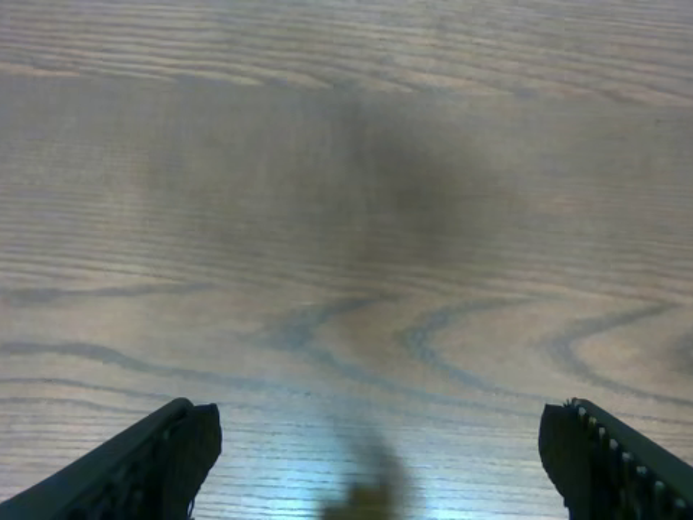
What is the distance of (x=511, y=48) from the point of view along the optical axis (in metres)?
0.42

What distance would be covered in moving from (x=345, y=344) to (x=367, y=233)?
0.09 m

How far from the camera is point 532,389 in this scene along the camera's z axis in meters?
0.34

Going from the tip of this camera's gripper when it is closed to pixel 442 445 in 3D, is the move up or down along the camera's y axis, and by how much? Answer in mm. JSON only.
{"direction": "down", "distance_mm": 100}

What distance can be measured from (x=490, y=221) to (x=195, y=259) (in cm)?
23.7

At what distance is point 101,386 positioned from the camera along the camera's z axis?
14.05 inches

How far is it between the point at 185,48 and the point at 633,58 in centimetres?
40.9

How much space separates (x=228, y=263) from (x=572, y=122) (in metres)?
0.32

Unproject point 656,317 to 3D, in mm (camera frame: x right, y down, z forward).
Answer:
(242, 45, 346)

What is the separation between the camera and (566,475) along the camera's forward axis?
0.297 ft

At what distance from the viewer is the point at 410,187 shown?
1.267 feet

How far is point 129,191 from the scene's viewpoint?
39.8cm

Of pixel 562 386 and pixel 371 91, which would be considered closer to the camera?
pixel 562 386

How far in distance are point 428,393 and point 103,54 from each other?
0.41m

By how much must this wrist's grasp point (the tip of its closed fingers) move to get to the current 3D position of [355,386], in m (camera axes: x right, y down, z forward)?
(0.001, 0.059, 0.251)

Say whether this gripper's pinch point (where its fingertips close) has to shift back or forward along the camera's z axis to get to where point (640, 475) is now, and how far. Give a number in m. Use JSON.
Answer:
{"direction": "back", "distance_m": 0.030}

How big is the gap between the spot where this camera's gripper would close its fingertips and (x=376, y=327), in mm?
263

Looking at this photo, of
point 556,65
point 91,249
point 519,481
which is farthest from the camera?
point 556,65

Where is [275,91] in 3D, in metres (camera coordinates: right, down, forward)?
(-0.062, -0.147, 0.417)

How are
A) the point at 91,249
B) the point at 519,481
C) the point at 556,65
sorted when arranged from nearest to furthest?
the point at 519,481, the point at 91,249, the point at 556,65

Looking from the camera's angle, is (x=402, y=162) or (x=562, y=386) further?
(x=402, y=162)

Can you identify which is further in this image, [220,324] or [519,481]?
[220,324]

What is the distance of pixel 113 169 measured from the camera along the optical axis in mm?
404

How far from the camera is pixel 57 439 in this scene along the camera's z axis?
34.8cm

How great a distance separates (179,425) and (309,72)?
386mm

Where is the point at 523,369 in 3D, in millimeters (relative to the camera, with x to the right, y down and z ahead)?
(133, 82, 342)

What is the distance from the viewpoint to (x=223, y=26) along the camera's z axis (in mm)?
439
